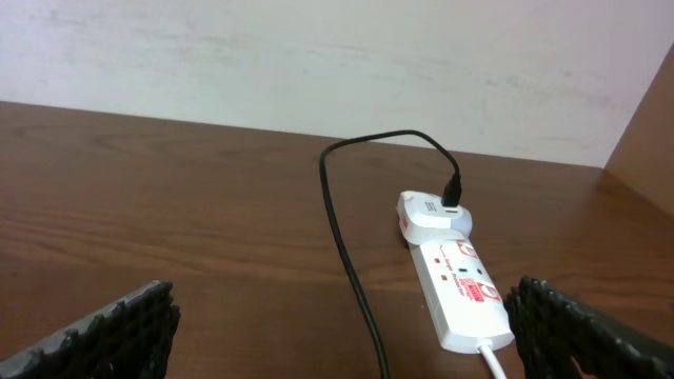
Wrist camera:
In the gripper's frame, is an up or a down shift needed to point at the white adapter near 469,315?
down
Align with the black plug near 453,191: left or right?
right
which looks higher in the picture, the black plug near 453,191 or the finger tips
the black plug near 453,191
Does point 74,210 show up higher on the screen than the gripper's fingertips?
yes
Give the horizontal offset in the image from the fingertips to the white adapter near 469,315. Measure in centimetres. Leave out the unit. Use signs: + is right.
11.2
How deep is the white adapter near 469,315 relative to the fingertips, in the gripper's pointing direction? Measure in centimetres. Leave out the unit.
14.3
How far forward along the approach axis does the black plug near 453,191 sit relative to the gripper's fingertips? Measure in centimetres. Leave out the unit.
26.8
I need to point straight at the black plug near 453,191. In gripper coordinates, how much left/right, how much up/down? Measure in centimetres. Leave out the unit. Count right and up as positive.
(12.9, -8.8)
